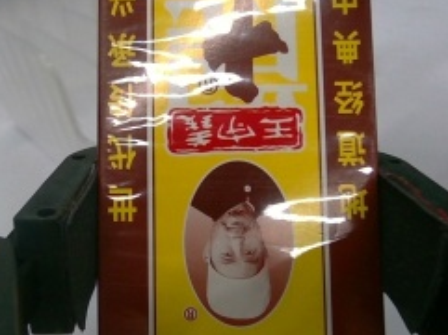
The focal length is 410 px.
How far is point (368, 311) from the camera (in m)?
0.078
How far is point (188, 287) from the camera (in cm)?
7.8
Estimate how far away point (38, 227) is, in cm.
6.6
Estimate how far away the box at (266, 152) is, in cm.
8.0
